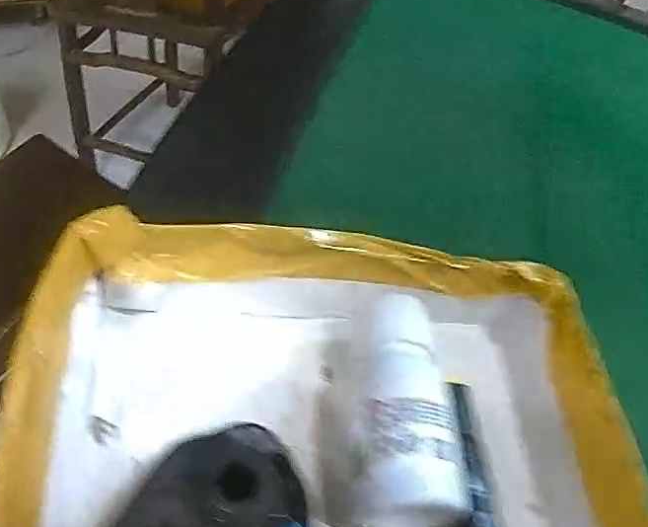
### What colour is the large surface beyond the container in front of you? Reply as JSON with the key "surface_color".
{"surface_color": "green"}

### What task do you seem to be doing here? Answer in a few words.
Picking or placing items in a box

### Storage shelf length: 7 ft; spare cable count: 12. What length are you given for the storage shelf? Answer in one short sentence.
The storage shelf is 7 ft long.

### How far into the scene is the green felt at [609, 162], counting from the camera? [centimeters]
It's about 34.7 cm away.

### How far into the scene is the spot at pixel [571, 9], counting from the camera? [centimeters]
Around 51.5 cm.

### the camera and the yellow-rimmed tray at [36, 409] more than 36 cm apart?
no

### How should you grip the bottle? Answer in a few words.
Gently, around its body

